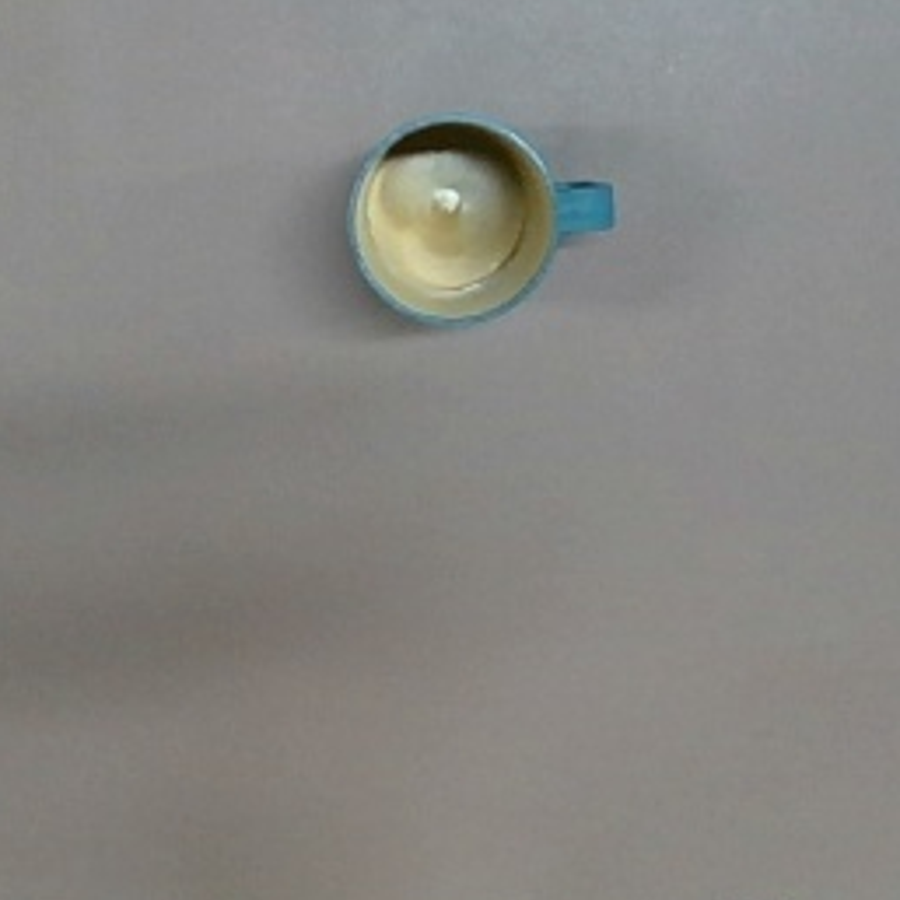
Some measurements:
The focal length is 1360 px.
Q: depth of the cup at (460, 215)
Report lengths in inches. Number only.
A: 24.2
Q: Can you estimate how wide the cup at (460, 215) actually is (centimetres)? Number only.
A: 9.3
